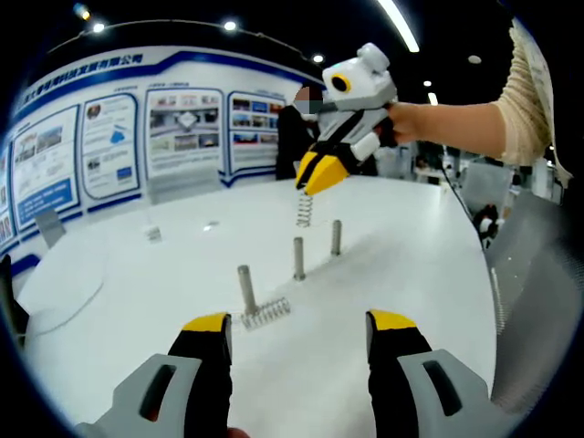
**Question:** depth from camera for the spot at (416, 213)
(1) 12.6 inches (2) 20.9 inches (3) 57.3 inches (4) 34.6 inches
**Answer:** 2

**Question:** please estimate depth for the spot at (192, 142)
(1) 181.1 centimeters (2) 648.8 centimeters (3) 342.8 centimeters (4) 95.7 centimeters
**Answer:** 1

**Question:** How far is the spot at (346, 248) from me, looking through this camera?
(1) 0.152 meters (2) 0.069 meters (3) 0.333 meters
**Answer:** 3

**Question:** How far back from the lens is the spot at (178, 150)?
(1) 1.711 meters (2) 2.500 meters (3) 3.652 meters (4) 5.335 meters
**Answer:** 1

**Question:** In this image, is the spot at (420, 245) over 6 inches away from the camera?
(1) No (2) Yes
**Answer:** 2

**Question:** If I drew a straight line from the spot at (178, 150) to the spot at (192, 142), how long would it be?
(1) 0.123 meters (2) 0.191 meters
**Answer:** 2

